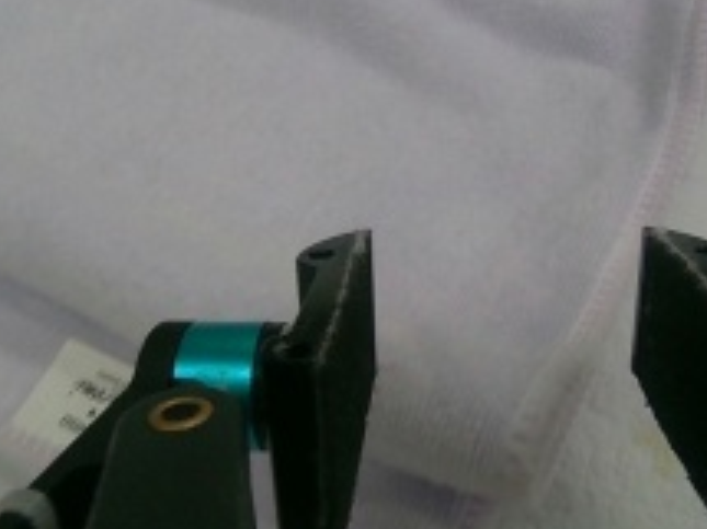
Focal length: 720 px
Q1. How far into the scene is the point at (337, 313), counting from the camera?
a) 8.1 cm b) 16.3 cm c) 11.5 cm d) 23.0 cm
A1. a)

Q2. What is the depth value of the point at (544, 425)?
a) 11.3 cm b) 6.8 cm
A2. a)

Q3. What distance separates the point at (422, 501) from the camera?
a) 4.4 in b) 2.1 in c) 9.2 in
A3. a)

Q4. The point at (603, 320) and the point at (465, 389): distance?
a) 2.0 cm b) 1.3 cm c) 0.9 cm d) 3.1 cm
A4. d)

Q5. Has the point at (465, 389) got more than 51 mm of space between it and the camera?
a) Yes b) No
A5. a)

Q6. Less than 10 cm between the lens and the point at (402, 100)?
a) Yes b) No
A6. b)

